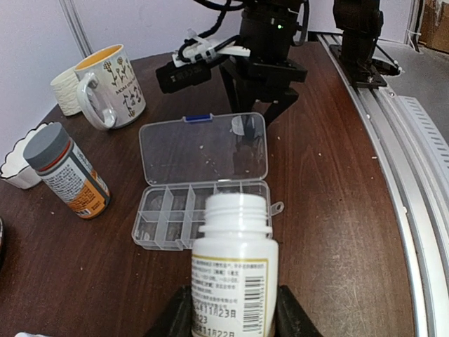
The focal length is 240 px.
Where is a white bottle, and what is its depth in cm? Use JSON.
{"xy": [234, 274], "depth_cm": 7.2}
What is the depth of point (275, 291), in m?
0.077
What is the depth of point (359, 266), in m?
0.170
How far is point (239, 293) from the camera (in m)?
0.070
